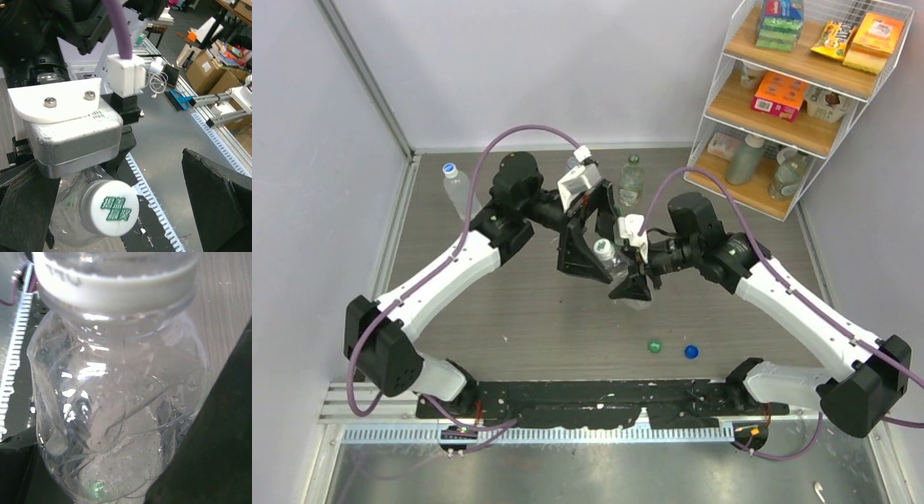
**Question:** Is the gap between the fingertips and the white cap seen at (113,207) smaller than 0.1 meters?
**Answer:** yes

